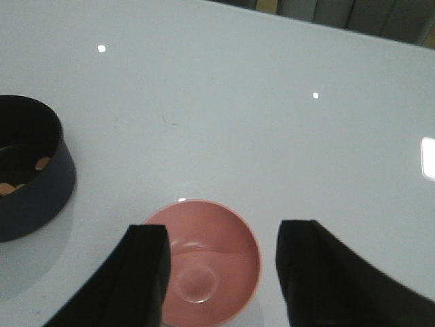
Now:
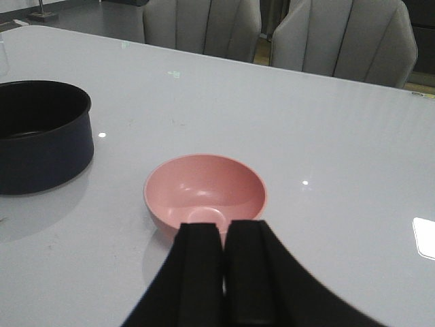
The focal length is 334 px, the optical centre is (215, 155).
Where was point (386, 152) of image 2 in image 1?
[399, 154]
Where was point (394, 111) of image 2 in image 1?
[416, 87]
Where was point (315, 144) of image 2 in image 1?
[321, 146]
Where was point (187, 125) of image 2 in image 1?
[179, 124]
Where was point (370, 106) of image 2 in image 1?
[388, 80]
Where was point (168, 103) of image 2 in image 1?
[158, 88]
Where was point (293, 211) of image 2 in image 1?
hidden
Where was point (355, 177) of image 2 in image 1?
[361, 196]
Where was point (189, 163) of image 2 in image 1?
[177, 211]
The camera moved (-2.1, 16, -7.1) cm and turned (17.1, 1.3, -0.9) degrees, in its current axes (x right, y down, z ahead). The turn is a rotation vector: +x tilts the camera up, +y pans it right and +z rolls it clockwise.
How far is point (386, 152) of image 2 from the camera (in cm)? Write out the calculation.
In image 1: (399, 154)
Lens distortion: small
With the camera's turn undone = (399, 154) rotated by (-17.1, -1.3, 0.9) degrees = (397, 259)
Parallax in y = 259 - 152 = 107 px
Pixels from centre = 259 - 155 = 104 px
Depth = (focal length * move down - pixels from centre * move ahead) / parallax = (334 * 16 - 104 * (-7.1)) / 107 = (5344 - (-738.4)) / 107 = 6082.4 / 107 = 56.8 cm
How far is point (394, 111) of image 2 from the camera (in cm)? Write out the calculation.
In image 1: (416, 87)
Lens distortion: small
With the camera's turn undone = (416, 87) rotated by (-17.1, -1.3, 0.9) degrees = (403, 191)
Parallax in y = 191 - 111 = 80 px
Pixels from centre = 191 - 155 = 36 px
Depth = (focal length * move down - pixels from centre * move ahead) / parallax = (334 * 16 - 36 * (-7.1)) / 80 = (5344 - (-255.6)) / 80 = 5599.6 / 80 = 70.0 cm
